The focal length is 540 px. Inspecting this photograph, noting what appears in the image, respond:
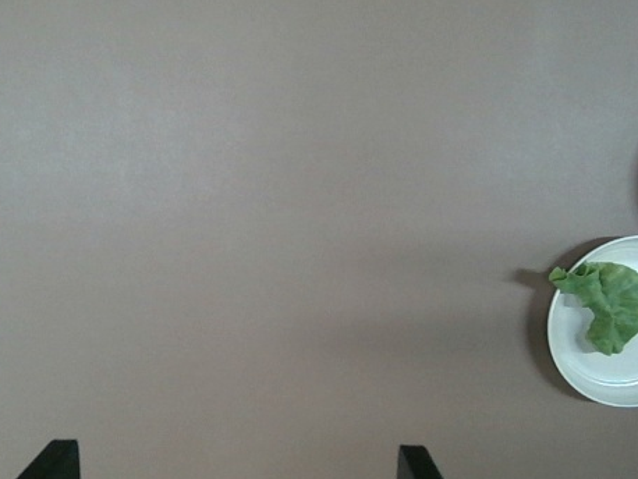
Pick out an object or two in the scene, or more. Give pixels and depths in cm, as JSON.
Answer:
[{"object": "lettuce", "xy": [610, 305], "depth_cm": 62.8}]

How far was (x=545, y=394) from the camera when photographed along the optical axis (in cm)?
66.0

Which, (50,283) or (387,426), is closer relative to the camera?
(50,283)

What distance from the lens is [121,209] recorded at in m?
0.603

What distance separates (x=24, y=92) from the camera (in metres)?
0.584

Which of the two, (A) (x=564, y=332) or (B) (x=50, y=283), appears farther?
(A) (x=564, y=332)

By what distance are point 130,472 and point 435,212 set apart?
1.583 feet

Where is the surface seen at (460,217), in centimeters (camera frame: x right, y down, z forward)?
(16.0, -2.4, 63.2)

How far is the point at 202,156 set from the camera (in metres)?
0.605

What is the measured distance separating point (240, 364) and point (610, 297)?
1.401ft

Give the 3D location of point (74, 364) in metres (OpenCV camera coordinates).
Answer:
(-0.292, 0.149, 0.615)

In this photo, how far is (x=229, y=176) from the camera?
0.609 meters

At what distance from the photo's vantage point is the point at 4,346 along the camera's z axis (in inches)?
23.91

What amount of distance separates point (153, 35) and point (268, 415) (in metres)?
0.455

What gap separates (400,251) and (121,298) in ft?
1.077

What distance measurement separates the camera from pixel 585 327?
25.49 inches

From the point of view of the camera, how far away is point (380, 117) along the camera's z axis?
0.615m
